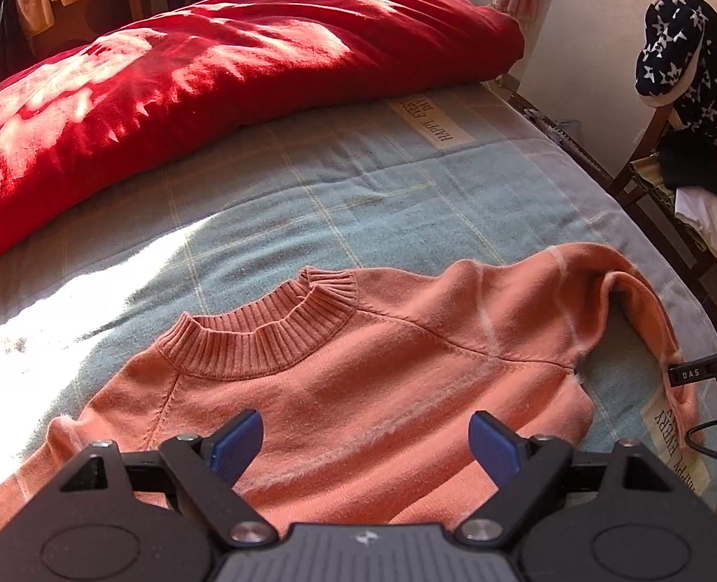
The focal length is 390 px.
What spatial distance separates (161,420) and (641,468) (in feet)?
1.126

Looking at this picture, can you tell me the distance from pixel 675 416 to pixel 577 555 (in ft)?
1.533

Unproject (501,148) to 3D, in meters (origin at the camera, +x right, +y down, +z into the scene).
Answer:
(0.225, -0.231, 0.570)

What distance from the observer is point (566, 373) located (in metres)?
0.346

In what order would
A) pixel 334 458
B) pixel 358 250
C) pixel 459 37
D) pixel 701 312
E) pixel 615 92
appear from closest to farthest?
pixel 334 458
pixel 358 250
pixel 701 312
pixel 459 37
pixel 615 92

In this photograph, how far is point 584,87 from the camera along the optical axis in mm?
1300

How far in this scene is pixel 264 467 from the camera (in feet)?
0.938

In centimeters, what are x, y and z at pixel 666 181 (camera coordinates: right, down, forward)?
(82.3, -31.8, 79.1)

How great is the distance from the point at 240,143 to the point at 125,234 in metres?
0.203

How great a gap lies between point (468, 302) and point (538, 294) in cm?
8.0

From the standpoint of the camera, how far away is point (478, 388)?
1.105 ft

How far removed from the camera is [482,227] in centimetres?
46.8

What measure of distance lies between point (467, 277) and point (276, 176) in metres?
0.265

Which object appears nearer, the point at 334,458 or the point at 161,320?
the point at 334,458

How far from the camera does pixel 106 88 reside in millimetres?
442

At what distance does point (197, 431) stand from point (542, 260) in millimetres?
394

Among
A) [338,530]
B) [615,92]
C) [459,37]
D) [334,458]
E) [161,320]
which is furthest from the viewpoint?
[615,92]

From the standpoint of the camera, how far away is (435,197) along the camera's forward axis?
48.9 centimetres

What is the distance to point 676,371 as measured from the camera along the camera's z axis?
0.301m

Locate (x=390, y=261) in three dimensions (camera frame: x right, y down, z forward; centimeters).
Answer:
(3.4, -3.1, 41.8)

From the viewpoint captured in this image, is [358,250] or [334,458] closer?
[334,458]

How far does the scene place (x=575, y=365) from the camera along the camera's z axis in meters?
0.353
